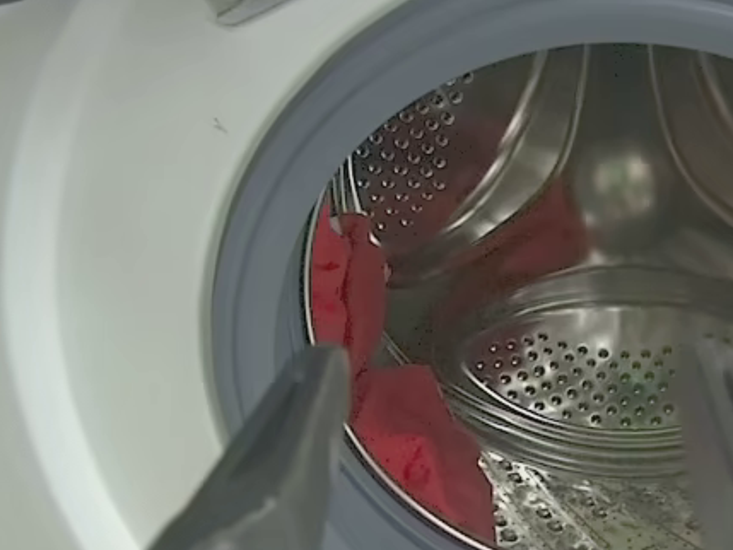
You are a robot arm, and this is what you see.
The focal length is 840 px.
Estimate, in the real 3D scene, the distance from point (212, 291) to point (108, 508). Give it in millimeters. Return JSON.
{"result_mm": 133}

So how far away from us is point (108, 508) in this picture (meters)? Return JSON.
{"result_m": 0.432}

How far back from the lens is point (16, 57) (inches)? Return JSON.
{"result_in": 13.8}

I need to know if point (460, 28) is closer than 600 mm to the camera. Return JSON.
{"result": true}

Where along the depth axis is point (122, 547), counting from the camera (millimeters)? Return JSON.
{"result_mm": 434}

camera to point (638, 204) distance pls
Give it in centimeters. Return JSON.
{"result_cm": 68.2}

